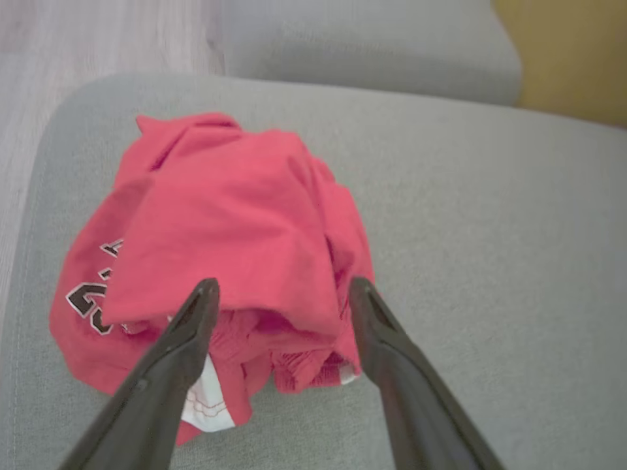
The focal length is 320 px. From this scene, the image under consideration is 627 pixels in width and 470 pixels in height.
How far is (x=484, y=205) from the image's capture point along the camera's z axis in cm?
47.5

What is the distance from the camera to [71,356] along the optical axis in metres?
0.194

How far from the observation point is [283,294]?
0.173m

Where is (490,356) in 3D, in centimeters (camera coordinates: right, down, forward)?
(18.6, 12.8, 36.2)

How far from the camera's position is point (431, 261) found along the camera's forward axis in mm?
389

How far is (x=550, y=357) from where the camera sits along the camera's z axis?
392 mm

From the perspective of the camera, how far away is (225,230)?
0.195 meters

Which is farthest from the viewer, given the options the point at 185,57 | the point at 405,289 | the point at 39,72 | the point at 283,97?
the point at 185,57

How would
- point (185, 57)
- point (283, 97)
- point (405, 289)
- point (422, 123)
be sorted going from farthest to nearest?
point (185, 57) → point (422, 123) → point (283, 97) → point (405, 289)

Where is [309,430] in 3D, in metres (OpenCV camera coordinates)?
(-0.004, 0.158, 0.263)

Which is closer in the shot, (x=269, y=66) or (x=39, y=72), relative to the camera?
(x=269, y=66)

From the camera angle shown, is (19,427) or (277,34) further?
(277,34)

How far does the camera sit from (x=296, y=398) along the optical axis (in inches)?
10.61

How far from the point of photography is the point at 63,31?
0.821m

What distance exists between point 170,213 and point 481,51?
2.374ft

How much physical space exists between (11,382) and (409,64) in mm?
722

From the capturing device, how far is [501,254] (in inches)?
17.39

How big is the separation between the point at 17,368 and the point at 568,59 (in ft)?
2.914

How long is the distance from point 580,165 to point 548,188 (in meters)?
0.106

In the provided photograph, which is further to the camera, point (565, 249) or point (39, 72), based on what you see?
point (39, 72)

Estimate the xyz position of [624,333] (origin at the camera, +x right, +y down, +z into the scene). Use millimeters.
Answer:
(410, 130, 460)

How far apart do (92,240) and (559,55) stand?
79.6 centimetres

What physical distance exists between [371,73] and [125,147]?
448 millimetres
